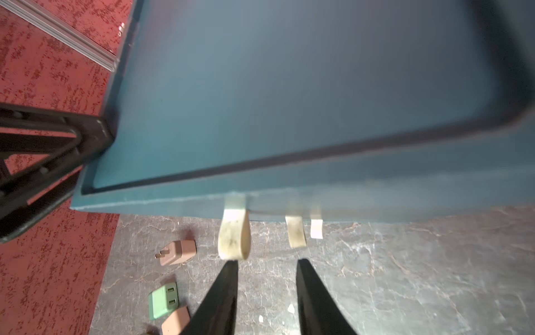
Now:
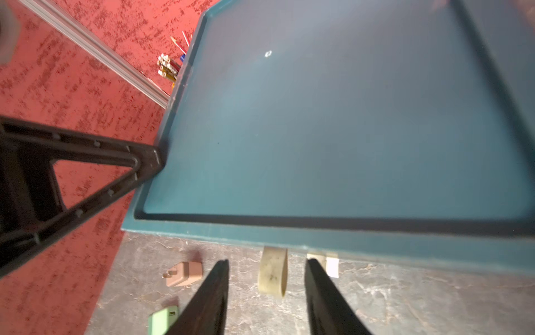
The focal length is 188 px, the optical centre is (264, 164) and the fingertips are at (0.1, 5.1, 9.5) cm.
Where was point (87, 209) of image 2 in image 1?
[12, 190]
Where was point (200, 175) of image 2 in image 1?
[148, 136]
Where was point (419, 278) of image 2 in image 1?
[402, 230]
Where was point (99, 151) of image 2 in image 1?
[24, 125]
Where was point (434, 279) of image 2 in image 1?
[416, 229]
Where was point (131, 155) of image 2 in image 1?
[68, 128]
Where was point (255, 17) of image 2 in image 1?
out of view
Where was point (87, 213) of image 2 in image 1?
[13, 194]
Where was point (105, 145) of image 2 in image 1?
[30, 116]
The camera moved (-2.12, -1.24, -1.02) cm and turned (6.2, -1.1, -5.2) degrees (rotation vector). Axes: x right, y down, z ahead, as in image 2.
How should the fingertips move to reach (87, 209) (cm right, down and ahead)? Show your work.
In image 1: (12, 190)
Lens distortion: small
With the camera's turn undone = (12, 190) rotated by (-6.2, 1.1, 5.2) degrees = (16, 187)
Disparity in x = 16 - 87 = -71 px
Pixels from centre = 16 - 264 = -248 px
Depth = (focal length × move right - pixels from centre × move ahead) / disparity = (188 × (-2.12) - (-248) × (-1.02)) / (-71) = (-398.56 - 252.96) / (-71) = -651.52 / (-71) = 9.2 cm
Right of the camera = (x - centre x) × depth / focal length = (87 - 264) × 9.2 / 188 = -8.7 cm
Down from the camera = (y - centre y) × depth / focal length = (209 - 164) × 9.2 / 188 = 2.2 cm
From the fingertips = (right, down, depth) - fingertips = (-8.7, 2.2, 9.2) - (0.1, 5.1, 9.5) = (-8.8, -2.9, -0.3) cm
If I closed now, would that point be between the fingertips? no
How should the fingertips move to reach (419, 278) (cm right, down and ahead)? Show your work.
In image 1: (402, 230)
Lens distortion: small
With the camera's turn undone = (402, 230) rotated by (-6.2, 1.1, 5.2) degrees = (407, 269)
Disparity in x = 407 - 419 = -12 px
Pixels from centre = 407 - 264 = 143 px
Depth = (focal length × move right - pixels from centre × move ahead) / disparity = (188 × (-2.12) - 143 × (-1.02)) / (-12) = (-398.56 - (-145.86)) / (-12) = -252.7 / (-12) = 21.1 cm
Right of the camera ≈ 17.5 cm
Down from the camera ≈ 12.0 cm
From the fingertips = (right, down, depth) - fingertips = (17.5, 12.0, 21.1) - (0.1, 5.1, 9.5) = (17.4, 6.9, 11.6) cm
If I closed now, would that point be between the fingertips? no
